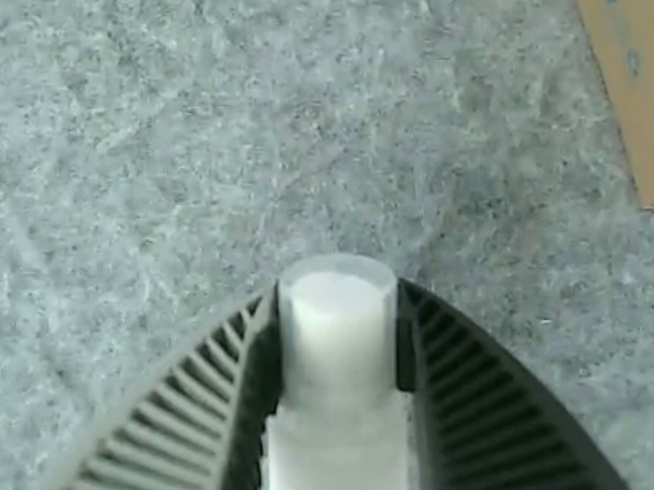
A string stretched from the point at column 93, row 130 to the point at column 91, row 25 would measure 3 centimetres.
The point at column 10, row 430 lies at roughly 21 centimetres from the camera.
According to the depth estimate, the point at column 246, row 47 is 22 centimetres from the camera.
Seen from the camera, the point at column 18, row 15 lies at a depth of 23 centimetres.
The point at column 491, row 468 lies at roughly 9 centimetres from the camera.
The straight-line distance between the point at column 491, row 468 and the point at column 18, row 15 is 21 centimetres.
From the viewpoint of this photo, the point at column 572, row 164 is 20 centimetres away.
